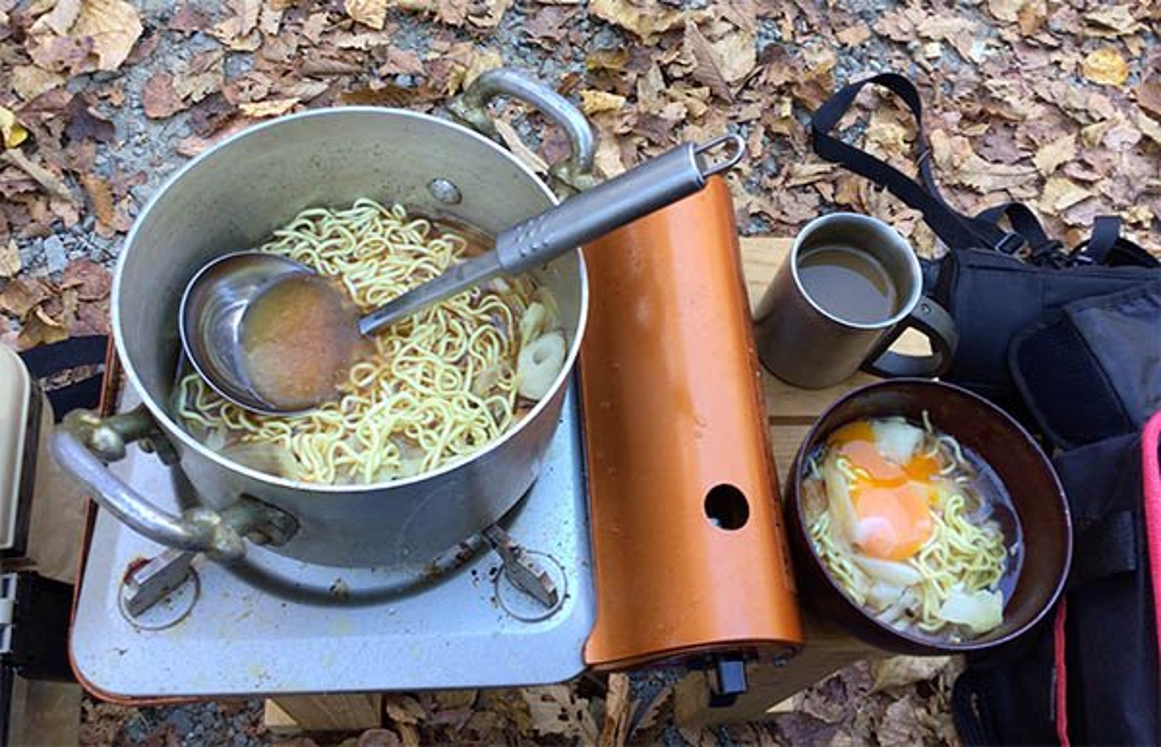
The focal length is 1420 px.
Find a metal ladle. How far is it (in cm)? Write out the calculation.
Position in the image: (509, 256)
Opposite edges: (184, 345), (742, 155)
Size in pixels = √((742 - 184)² + (345 - 155)²) = 589 px
True size ≈ 26.6 cm
Depth = focal length × true size / size in pixels = 1420 × 26.6 / 589 = 64.1 cm
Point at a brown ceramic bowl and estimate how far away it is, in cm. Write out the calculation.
Position in the image: (1007, 467)
Opposite edges: (792, 469), (1071, 542)
Size in pixels = √((1071 - 792)² + (542 - 469)²) = 288 px
True size ≈ 14.4 cm
Depth = focal length × true size / size in pixels = 1420 × 14.4 / 288 = 71.0 cm
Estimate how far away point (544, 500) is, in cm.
70.7
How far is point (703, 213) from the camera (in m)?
0.742
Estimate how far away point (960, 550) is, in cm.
71.0
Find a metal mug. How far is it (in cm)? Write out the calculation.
Position in the image: (836, 337)
Opposite edges: (755, 322), (947, 312)
Size in pixels = √((947 - 755)² + (322 - 312)²) = 192 px
True size ≈ 10.6 cm
Depth = focal length × true size / size in pixels = 1420 × 10.6 / 192 = 78.4 cm
